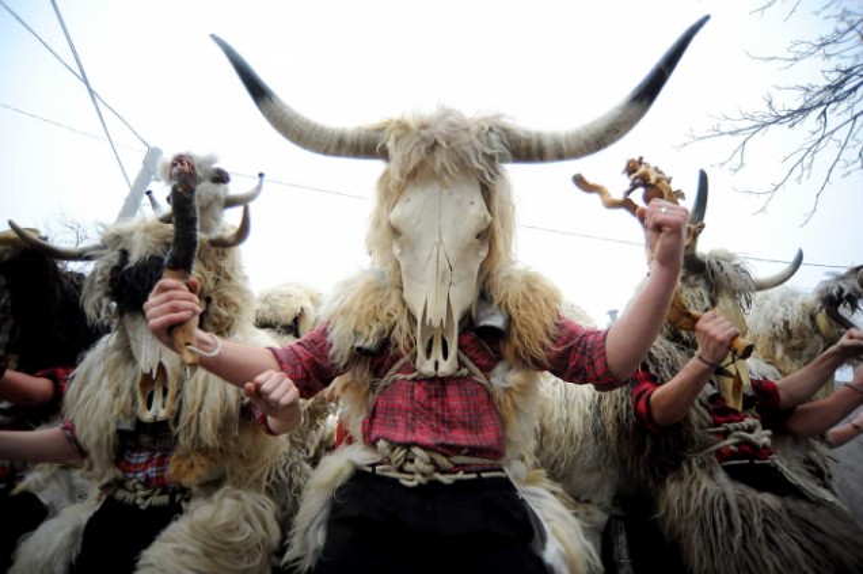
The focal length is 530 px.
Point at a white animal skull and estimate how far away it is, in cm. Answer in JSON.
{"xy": [440, 262], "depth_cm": 117.6}
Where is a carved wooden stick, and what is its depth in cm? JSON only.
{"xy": [183, 244], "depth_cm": 102.2}
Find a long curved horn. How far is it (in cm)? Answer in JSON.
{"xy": [607, 121], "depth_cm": 120.8}
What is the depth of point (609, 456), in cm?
172.3
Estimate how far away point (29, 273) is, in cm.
175.5
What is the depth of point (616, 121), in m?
1.20
